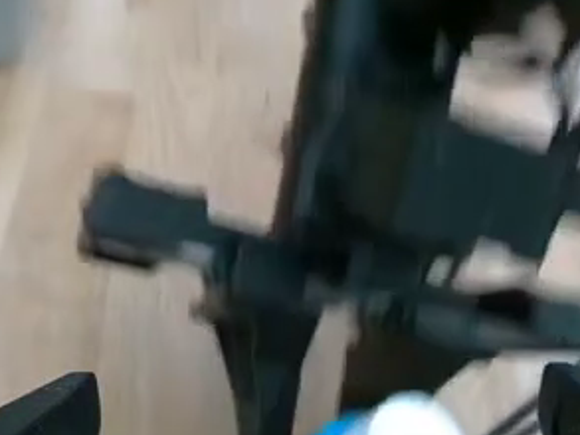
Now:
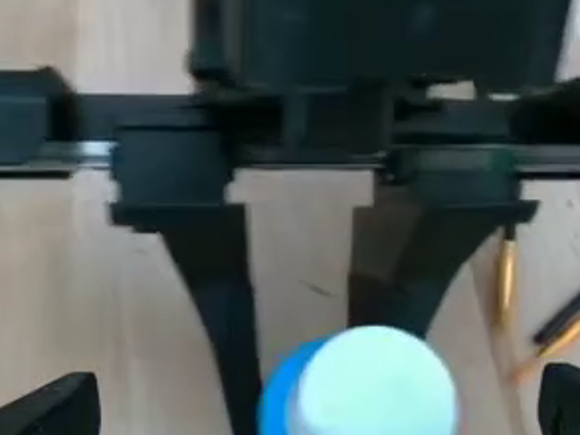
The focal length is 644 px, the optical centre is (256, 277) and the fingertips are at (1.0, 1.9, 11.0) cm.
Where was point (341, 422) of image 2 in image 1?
out of view
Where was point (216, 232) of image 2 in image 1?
[293, 326]
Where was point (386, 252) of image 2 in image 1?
[381, 371]
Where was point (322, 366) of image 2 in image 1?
[381, 419]
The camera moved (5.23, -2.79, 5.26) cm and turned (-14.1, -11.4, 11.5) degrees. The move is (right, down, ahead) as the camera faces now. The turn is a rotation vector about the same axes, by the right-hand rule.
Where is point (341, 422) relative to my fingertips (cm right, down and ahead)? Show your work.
In image 1: out of view, so can't triangulate
Estimated depth ≈ 9.8 cm
Right of the camera = (x - centre x) × depth / focal length = (341 - 256) × 9.8 / 644 = 1.3 cm
Down from the camera = (y - centre y) × depth / focal length = (422 - 277) × 9.8 / 644 = 2.2 cm
From the fingertips = (right, down, depth) - fingertips = (1.3, 2.2, 9.8) - (1.0, 1.9, 11.0) = (0.3, 0.3, -1.2) cm
Between the fingers? yes
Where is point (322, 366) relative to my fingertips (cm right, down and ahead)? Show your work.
In image 1: (381, 419)
Lens distortion: small
With the camera's turn undone = (381, 419) rotated by (14.1, 11.4, -11.5) degrees = (529, 220)
Disparity in x = 529 - 322 = 207 px
Pixels from centre = 529 - 256 = 273 px
Depth = (focal length × move right - pixels from centre × move ahead) / disparity = (644 × 5.23 - 273 × 5.26) / 207 = (3368.12 - 1435.98) / 207 = 1932.14 / 207 = 9.3 cm
Right of the camera = (x - centre x) × depth / focal length = (322 - 256) × 9.3 / 644 = 1.0 cm
Down from the camera = (y - centre y) × depth / focal length = (366 - 277) × 9.3 / 644 = 1.3 cm
From the fingertips = (right, down, depth) - fingertips = (1.0, 1.3, 9.3) - (1.0, 1.9, 11.0) = (0.0, -0.6, -1.7) cm
Between the fingers? maybe
